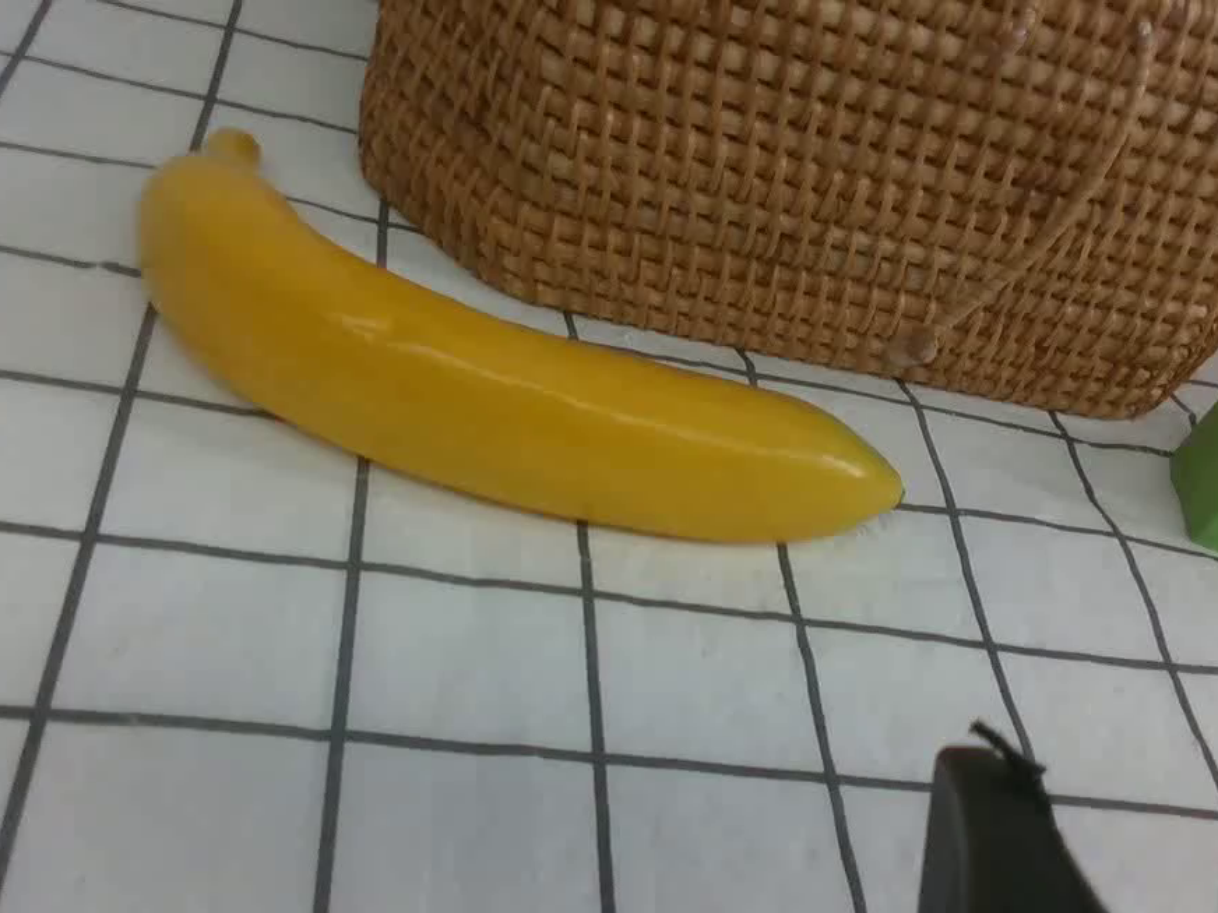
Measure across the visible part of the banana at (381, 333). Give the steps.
Real size ≈ 15.8 cm
Opposite edges: (138, 216), (806, 537)
Size in the image = √((806 - 138)² + (537 - 216)²) = 741 px
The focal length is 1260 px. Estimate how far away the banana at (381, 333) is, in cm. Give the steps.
Depth = focal length · real size / size in the image = 1260 · 15.8 / 741 = 26.9 cm
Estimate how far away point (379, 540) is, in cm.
25.1
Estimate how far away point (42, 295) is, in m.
0.270
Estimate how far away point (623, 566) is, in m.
0.266
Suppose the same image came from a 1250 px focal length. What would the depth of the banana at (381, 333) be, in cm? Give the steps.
Depth = focal length · real size / size in the image = 1250 · 15.8 / 741 = 26.7 cm
